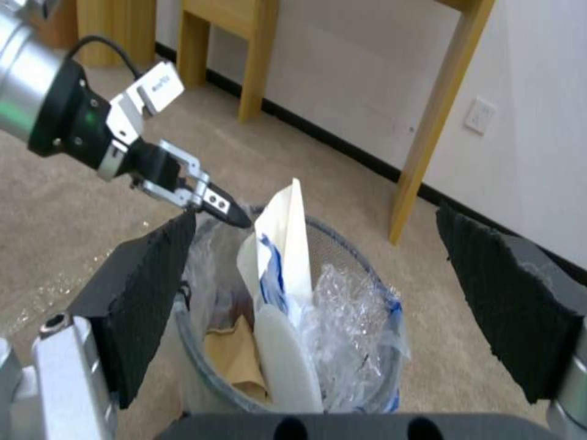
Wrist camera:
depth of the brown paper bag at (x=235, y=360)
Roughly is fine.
0.31 meters, roughly.
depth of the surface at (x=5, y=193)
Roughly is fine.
0.64 meters, roughly.
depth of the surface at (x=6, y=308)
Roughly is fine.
0.47 meters, roughly.
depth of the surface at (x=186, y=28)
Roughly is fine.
1.33 meters, roughly.
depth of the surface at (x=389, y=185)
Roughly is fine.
1.38 meters, roughly.
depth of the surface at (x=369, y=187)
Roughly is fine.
1.29 meters, roughly.
